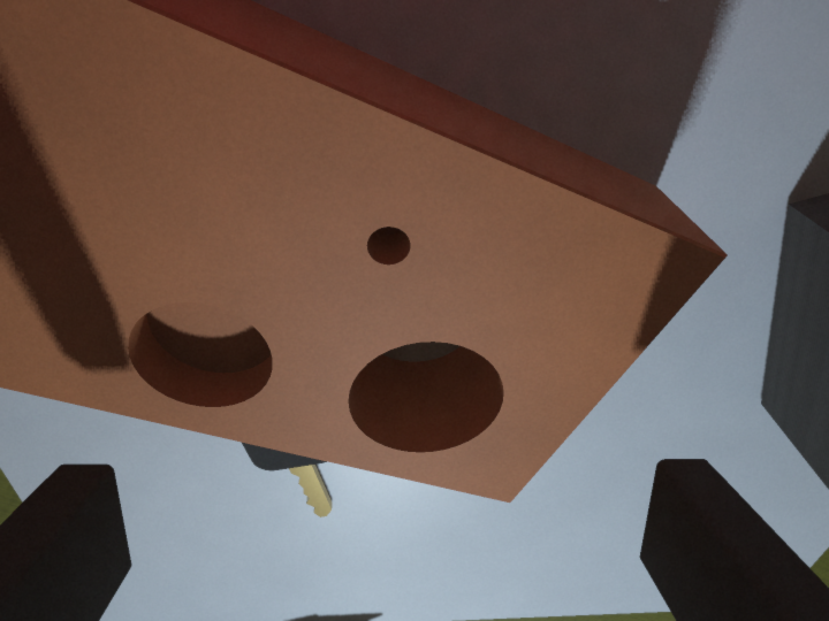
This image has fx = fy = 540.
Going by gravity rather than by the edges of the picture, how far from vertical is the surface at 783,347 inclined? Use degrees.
0 deg
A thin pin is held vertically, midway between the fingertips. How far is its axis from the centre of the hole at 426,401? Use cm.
0.9 cm
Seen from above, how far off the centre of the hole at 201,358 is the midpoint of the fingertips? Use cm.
3.9 cm
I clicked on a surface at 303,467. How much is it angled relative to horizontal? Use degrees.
5 deg
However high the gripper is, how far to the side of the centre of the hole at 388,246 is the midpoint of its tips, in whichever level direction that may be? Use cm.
4.1 cm
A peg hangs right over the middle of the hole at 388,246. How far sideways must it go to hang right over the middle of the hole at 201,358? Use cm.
4.2 cm
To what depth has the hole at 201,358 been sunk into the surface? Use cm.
1.0 cm
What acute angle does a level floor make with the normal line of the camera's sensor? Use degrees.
54 deg
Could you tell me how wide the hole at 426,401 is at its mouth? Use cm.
3.2 cm
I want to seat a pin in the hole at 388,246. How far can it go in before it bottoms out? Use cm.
1.1 cm
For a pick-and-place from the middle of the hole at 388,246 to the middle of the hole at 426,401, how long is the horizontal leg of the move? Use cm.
3.8 cm
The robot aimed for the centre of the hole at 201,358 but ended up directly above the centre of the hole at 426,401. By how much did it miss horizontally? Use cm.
4.5 cm
